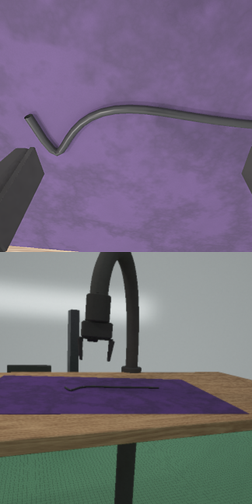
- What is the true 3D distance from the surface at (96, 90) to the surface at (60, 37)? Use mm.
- 40 millimeters
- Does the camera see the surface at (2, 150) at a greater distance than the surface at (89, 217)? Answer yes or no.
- no
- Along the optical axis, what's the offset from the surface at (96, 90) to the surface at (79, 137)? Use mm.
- 28 millimeters
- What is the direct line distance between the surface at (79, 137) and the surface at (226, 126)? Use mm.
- 120 millimeters
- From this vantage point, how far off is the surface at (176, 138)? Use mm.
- 178 millimeters
